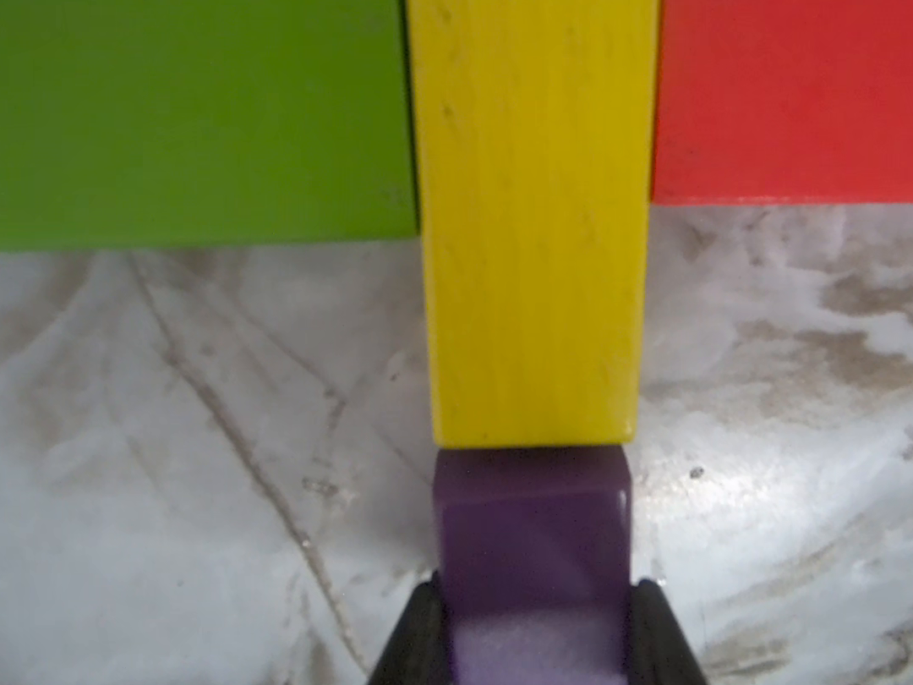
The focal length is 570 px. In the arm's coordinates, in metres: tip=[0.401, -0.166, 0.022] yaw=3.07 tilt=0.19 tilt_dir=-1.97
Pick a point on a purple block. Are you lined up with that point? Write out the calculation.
Purple block: pixel (533, 638)
Spot straight below the gripper: (538, 610)
Gap right in the image ~ -0.002 m
Gap up in the image ~ 0.001 m
Image right, in the arm's axes = (cos(yaw), sin(yaw)) = (cos(3.07), sin(3.07)) = (-0.997, 0.072)
Image up, in the arm's axes = (-sin(yaw), cos(yaw)) = (-0.072, -0.997)
Move = gap right * image right + gap up * image up = -0.002 * (-0.997, 0.072) + 0.001 * (-0.072, -0.997) = (0.002, -0.001) m
Target = tip + move = (0.401, -0.166) + (0.002, -0.001) = (0.403, -0.167) m
Distance to move = sqrt(0.002**2 + (-0.001)**2) = 0.002 m
Lined up (within 0.02 m)? 0.002 < 0.02, so yes
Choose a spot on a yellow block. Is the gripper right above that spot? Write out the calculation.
Yellow block: pixel (533, 113)
Spot straight below the gripper: (538, 610)
Gap right in the image ~ -0.001 m
Gap up in the image ~ 0.075 m
Image right, in the arm's axes = (cos(yaw), sin(yaw)) = (cos(3.07), sin(3.07)) = (-0.997, 0.072)
Image up, in the arm's axes = (-sin(yaw), cos(yaw)) = (-0.072, -0.997)
Move = gap right * image right + gap up * image up = -0.001 * (-0.997, 0.072) + 0.075 * (-0.072, -0.997) = (-0.004, -0.075) m
Target = tip + move = (0.401, -0.166) + (-0.004, -0.075) = (0.397, -0.241) m
Distance to move = sqrt((-0.004)**2 + (-0.075)**2) = 0.075 m
Lined up (within 0.02 m)? 0.075 >= 0.02, so no
